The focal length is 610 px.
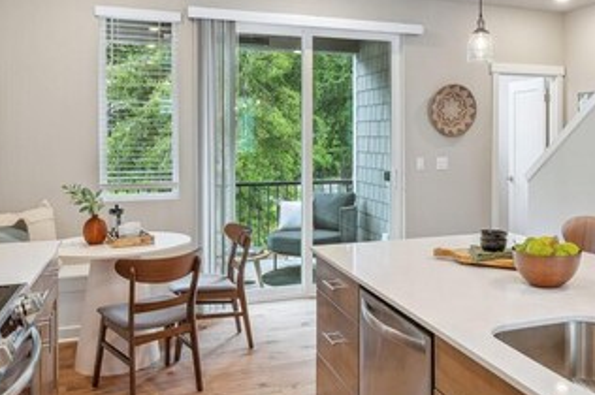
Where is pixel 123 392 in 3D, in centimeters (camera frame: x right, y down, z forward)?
(-92, 104, 366)

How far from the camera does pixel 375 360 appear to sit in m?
2.17

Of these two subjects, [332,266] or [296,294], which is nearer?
[332,266]

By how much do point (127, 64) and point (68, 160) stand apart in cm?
82

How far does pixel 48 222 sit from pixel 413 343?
338cm

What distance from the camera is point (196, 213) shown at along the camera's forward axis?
5036 mm

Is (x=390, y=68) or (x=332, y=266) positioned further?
(x=390, y=68)

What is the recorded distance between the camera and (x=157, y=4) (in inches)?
190

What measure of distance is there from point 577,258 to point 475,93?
12.7 feet

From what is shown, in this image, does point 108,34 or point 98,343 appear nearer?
point 98,343

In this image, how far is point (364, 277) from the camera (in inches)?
90.7

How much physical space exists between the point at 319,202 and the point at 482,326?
381 cm

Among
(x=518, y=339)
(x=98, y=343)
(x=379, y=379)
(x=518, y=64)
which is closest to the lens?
(x=518, y=339)

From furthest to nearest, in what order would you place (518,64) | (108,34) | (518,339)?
(518,64) → (108,34) → (518,339)

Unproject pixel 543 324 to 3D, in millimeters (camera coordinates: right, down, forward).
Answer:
(709, 366, 1720)

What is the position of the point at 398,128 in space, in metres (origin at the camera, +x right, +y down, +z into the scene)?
(0.92, -0.62, 5.41)

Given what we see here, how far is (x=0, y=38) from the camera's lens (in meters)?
4.56

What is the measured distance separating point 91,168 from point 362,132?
224 centimetres

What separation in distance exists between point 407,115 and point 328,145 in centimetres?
77

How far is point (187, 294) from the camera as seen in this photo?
370 centimetres

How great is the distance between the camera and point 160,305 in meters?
3.47

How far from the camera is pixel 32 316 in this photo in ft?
7.16

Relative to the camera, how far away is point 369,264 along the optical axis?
2507mm
